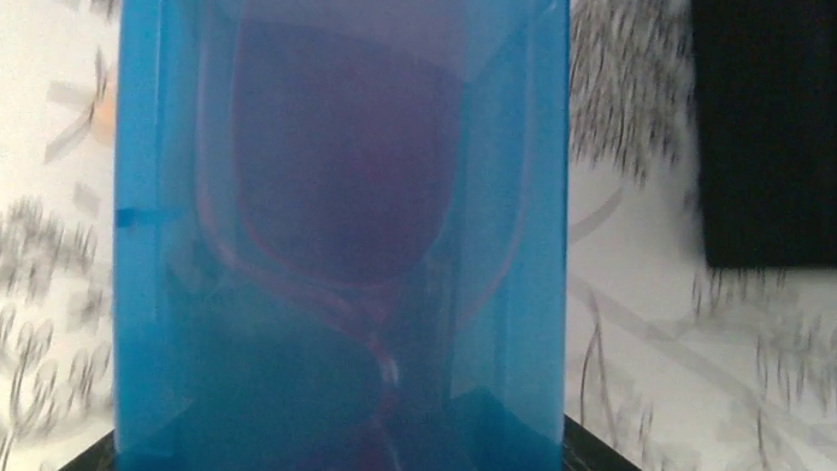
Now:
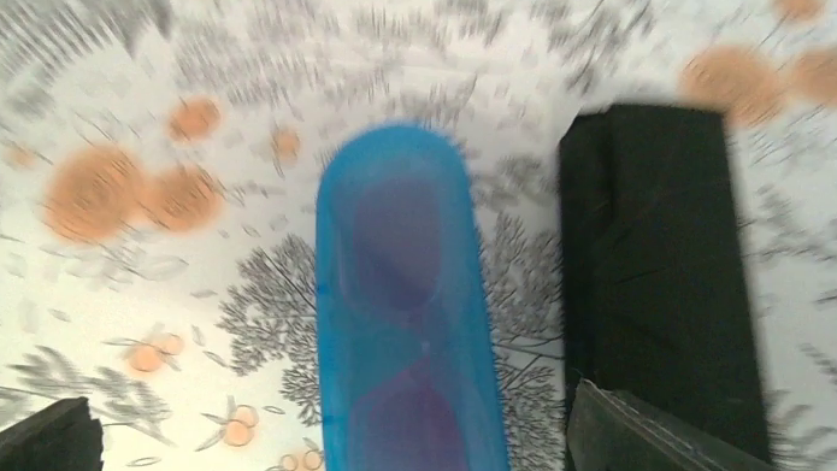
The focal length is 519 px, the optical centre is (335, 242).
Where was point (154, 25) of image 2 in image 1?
out of view
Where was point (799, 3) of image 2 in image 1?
out of view
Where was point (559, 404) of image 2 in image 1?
[680, 14]
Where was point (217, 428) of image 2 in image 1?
[78, 111]
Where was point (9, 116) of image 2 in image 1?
out of view
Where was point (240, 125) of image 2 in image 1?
out of view
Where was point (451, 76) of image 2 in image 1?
out of view
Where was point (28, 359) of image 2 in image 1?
out of view
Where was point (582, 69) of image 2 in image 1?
out of view
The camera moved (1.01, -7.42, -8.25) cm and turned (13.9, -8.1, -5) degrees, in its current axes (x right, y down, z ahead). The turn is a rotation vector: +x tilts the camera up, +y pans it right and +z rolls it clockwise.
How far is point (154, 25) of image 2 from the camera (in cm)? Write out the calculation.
In image 1: out of view, so can't triangulate
Depth by eye ~ 25.3 cm
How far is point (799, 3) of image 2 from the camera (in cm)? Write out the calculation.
In image 1: out of view, so can't triangulate
Depth by eye ~ 22.8 cm
